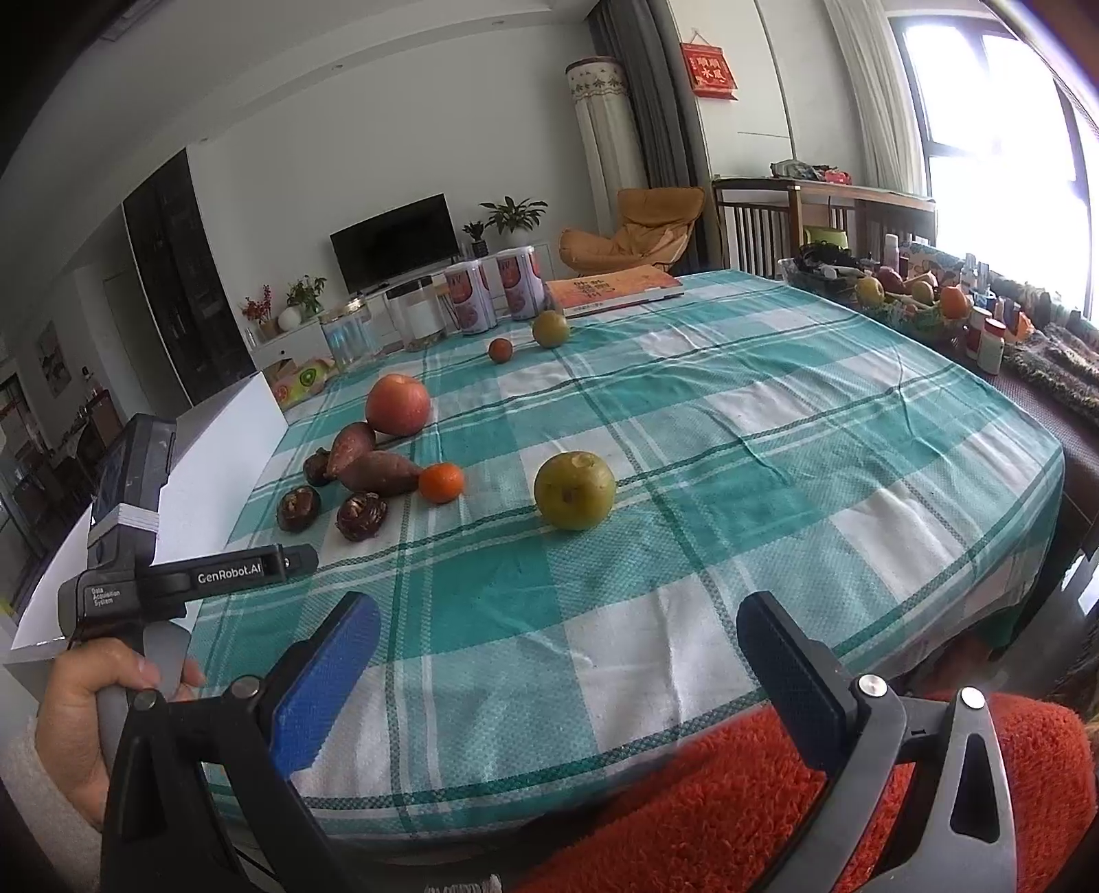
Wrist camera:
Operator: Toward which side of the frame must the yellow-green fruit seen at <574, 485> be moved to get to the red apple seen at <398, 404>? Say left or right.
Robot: left
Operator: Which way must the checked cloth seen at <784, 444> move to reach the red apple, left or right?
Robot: left
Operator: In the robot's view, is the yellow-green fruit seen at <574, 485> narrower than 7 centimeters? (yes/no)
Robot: Yes
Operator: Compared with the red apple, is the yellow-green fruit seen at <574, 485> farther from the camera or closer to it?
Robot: closer
